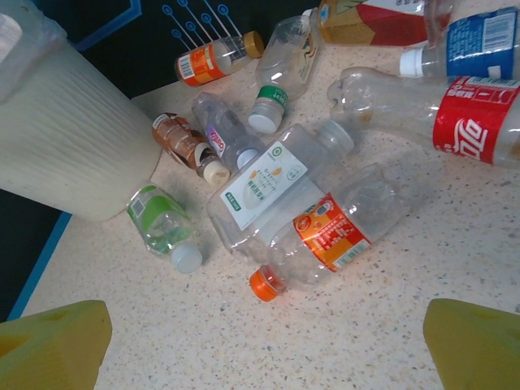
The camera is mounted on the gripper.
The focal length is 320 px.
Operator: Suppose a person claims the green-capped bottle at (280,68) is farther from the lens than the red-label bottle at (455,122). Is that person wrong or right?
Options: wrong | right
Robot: right
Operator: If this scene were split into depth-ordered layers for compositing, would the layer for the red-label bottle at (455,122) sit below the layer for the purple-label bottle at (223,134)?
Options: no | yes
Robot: no
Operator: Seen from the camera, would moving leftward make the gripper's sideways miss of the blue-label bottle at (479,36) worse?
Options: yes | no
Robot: yes
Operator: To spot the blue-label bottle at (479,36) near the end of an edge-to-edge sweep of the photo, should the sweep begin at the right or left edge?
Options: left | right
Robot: left
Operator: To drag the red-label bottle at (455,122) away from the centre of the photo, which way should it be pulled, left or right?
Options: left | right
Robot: right
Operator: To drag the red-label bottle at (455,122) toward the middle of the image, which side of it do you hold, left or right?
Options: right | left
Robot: left
